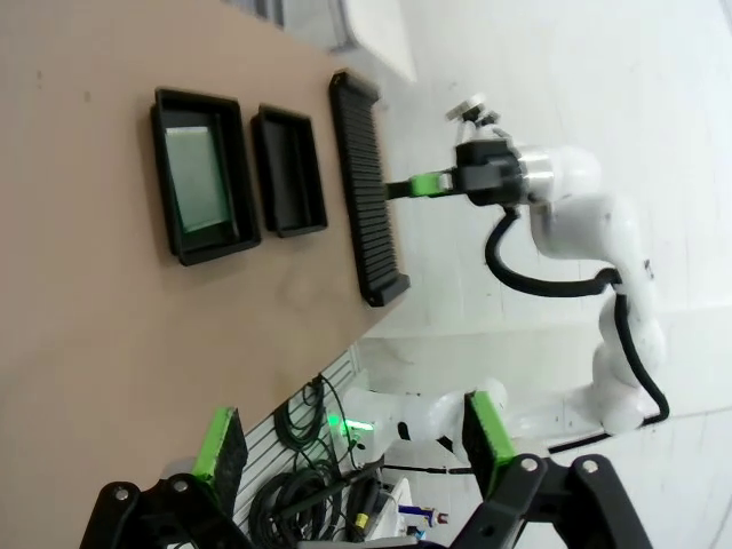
the long black ribbed rack at [366, 190] camera depth (millimetres): 843
the point at [97, 469] to the long black ribbed rack at [366, 190] dist (millimetres): 702
measured depth of the point at [509, 65] (millimetres): 1677
range the point at [62, 97] to the point at [82, 512] (millimetres): 372
the point at [593, 269] observed depth (millimetres): 1673
